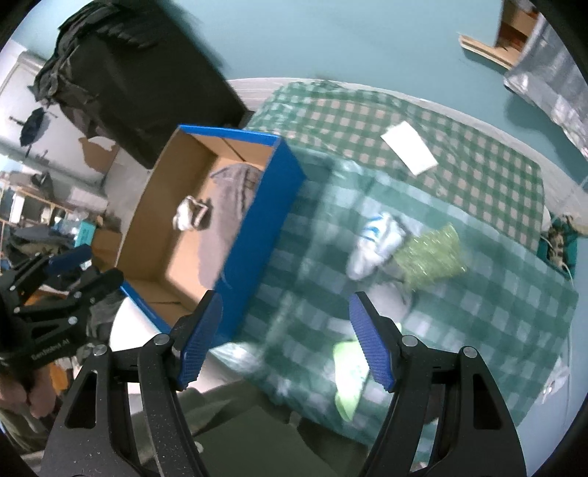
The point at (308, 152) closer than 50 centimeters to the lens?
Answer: yes
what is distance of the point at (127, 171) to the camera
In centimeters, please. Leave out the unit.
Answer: 183.9
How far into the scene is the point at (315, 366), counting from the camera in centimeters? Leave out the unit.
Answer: 29.0
